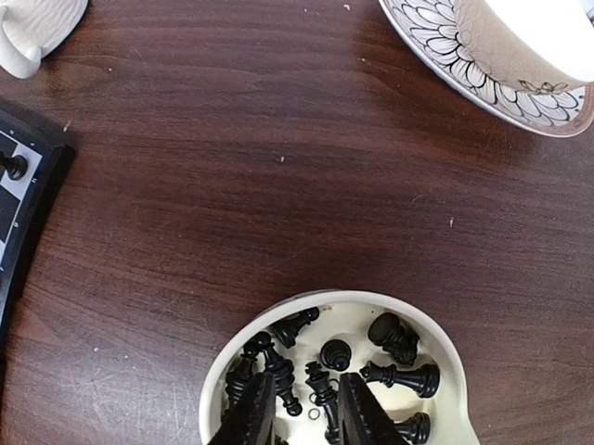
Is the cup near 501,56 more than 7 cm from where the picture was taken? Yes
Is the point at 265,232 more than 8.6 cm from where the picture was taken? Yes
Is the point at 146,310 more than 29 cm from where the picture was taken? No
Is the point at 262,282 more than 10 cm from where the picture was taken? Yes
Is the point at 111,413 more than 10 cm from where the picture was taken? Yes
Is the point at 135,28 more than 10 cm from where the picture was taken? Yes
